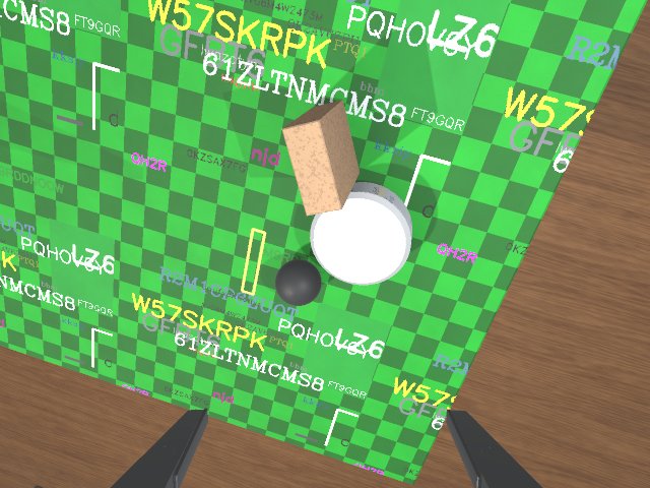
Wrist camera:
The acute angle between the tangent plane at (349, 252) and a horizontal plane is 0 deg.
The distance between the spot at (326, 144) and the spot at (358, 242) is 4.3 inches.
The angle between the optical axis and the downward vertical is 27 deg.
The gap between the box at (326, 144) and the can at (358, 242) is 0.3 inches.
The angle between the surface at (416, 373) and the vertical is 90 deg.
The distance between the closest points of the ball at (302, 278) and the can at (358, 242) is 0.5 inches.
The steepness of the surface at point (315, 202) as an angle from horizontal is 0 deg.
